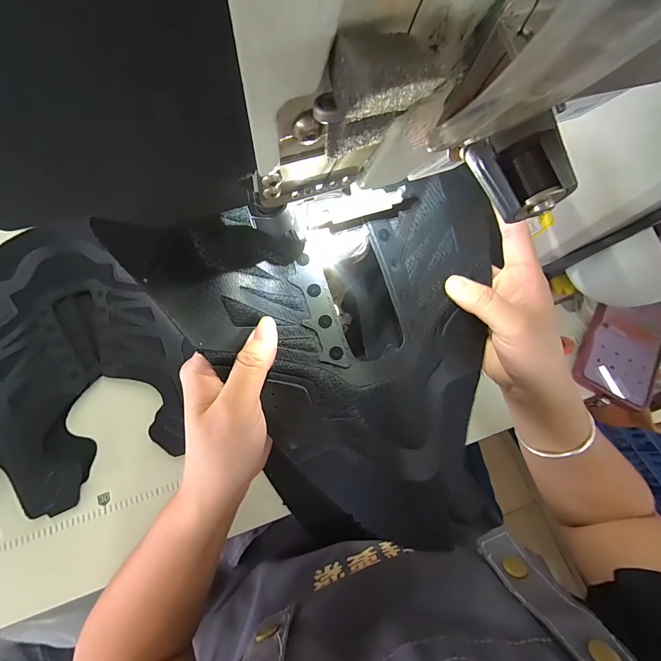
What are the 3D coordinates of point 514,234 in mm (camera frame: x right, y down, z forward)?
(134, -70, 245)

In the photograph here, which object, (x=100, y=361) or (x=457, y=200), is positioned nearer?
(x=457, y=200)

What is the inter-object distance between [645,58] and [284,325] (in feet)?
0.620

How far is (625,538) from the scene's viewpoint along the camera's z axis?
10.69 inches

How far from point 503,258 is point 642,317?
0.992ft

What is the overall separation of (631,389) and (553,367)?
238 millimetres

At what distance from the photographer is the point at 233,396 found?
0.183 m

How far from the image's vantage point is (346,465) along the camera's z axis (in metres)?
0.195

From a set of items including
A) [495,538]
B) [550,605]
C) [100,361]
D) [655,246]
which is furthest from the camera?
[100,361]

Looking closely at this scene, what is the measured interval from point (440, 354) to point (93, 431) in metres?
0.355

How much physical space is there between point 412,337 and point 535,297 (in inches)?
3.42

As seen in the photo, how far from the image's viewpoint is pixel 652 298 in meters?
0.333

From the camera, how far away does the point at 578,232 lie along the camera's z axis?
0.323m

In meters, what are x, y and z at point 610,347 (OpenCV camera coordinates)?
(0.325, 0.020, 0.391)

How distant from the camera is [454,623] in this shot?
0.688 ft

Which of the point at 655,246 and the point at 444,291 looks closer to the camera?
the point at 444,291

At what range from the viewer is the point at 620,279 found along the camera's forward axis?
1.086 ft

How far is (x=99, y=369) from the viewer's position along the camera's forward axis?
0.370 metres

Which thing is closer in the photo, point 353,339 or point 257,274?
point 257,274

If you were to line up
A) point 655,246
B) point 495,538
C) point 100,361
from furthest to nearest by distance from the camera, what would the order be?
1. point 100,361
2. point 655,246
3. point 495,538

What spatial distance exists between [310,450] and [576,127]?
33.0 centimetres

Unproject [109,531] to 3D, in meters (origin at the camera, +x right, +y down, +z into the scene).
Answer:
(-0.214, 0.194, 0.324)

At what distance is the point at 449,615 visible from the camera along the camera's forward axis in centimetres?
21.6
